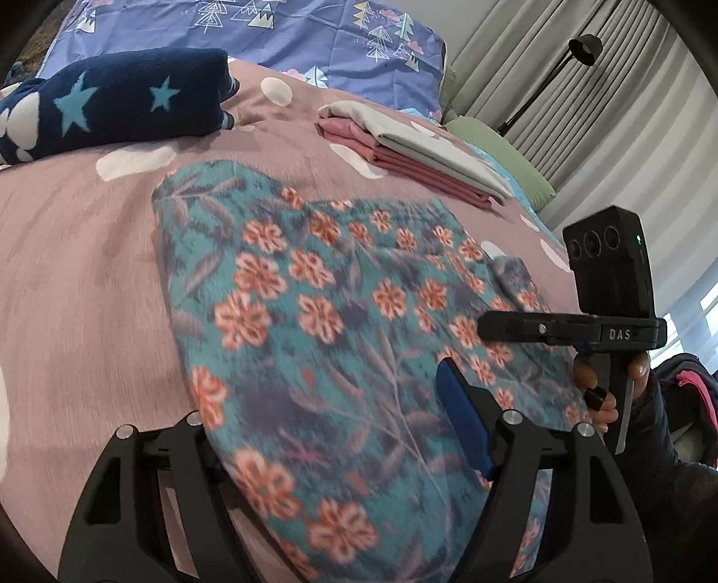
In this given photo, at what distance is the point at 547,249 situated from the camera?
1.173 feet

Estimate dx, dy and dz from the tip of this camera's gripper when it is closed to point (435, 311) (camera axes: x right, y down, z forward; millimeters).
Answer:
(41, -26, 8)

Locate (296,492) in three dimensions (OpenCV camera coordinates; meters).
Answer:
(-0.015, 0.051, 0.056)

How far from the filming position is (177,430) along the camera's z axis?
2.49 inches

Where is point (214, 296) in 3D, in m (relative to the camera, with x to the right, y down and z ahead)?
(-0.047, 0.001, 0.085)

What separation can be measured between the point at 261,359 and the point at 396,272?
85 mm

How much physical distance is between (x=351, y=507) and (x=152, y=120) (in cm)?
26.8

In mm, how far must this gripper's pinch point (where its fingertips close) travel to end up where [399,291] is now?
42

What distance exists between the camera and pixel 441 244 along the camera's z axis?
0.18m

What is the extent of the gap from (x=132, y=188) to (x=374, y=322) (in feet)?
0.54

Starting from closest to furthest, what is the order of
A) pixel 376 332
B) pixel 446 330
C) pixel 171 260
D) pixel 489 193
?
pixel 171 260 → pixel 376 332 → pixel 446 330 → pixel 489 193

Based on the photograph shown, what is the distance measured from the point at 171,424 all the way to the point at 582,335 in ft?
0.62

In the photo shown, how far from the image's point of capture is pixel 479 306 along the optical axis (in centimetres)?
15.6

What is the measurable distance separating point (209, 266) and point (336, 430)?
0.230 ft

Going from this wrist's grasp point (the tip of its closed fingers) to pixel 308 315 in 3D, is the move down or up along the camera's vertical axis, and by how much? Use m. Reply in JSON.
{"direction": "up", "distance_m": 0.027}

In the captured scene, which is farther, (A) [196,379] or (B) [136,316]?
(B) [136,316]

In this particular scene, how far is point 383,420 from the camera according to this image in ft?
0.29

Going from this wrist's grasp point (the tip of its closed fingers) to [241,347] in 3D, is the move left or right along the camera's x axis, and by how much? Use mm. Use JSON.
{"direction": "left", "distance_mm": 35}

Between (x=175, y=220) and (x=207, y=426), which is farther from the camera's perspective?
(x=175, y=220)

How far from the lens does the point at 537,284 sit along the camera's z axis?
264mm

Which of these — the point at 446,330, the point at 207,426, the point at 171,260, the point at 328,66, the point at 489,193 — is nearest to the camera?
the point at 207,426

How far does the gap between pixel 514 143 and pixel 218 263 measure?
1.34 metres

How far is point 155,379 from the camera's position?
86 millimetres

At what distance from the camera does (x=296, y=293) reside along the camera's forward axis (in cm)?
10.0

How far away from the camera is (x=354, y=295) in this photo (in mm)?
117

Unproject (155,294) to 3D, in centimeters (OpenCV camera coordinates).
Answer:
(-9.3, 0.0, 10.5)

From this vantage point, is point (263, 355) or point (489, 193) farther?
point (489, 193)
